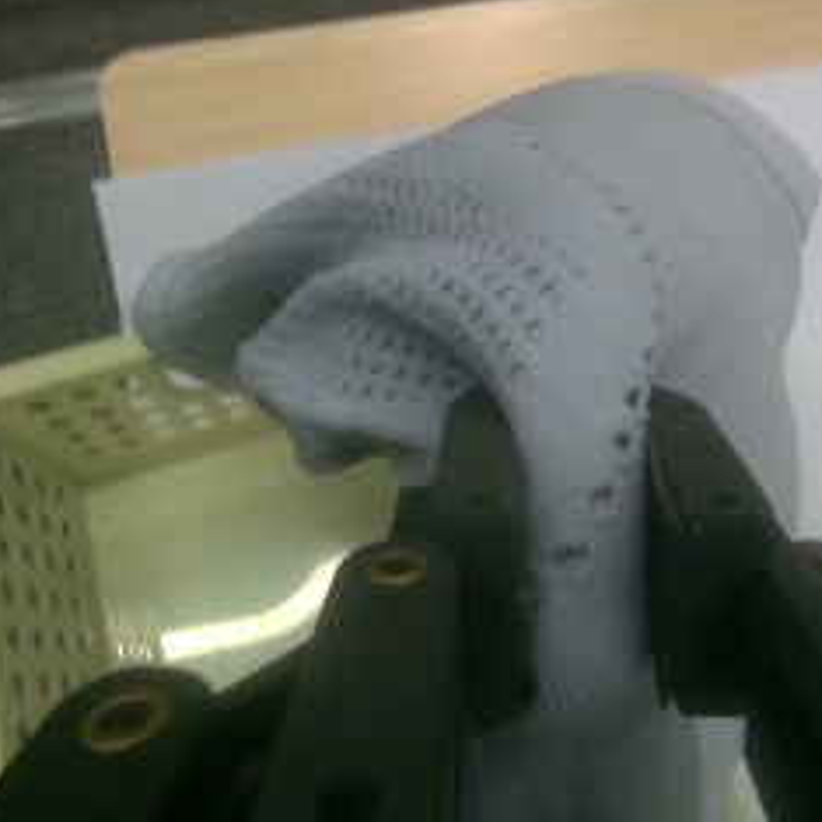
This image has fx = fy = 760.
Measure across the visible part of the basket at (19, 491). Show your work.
True size: about 13.6 cm
Edge pixels: (55, 355), (203, 669)
Size in pixels = sqrt((203 - 55)^2 + (669 - 355)^2) = 347 px
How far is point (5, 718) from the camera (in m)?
0.224
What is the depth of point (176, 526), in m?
0.323
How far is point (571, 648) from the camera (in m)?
0.088
